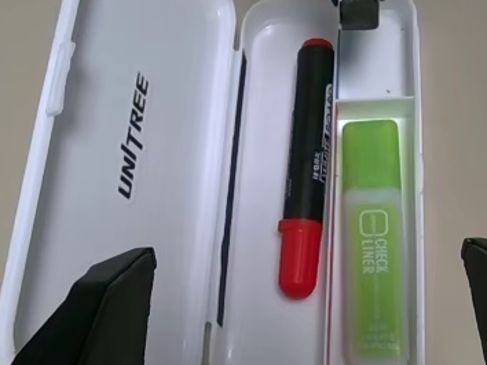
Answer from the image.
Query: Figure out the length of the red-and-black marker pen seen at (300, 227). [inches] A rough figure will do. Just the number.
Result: 5
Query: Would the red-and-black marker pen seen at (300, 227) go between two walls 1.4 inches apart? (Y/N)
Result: Y
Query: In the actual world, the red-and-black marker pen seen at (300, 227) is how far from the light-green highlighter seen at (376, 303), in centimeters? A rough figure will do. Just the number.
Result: 4
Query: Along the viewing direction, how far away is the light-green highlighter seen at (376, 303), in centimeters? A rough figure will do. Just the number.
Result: 22
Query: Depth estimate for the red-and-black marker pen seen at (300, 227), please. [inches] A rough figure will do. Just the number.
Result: 9
